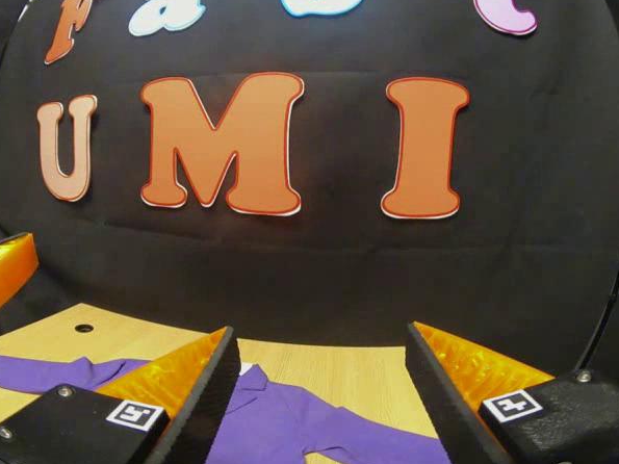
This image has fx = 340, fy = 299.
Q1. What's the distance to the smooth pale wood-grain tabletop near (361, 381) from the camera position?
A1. Approximately 24.7 inches

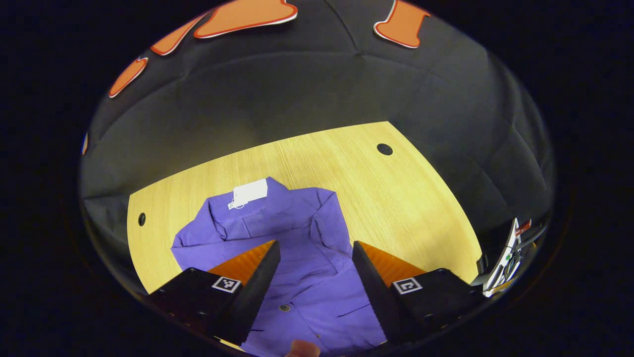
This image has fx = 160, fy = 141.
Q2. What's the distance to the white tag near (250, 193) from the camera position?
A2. Approximately 14.8 inches

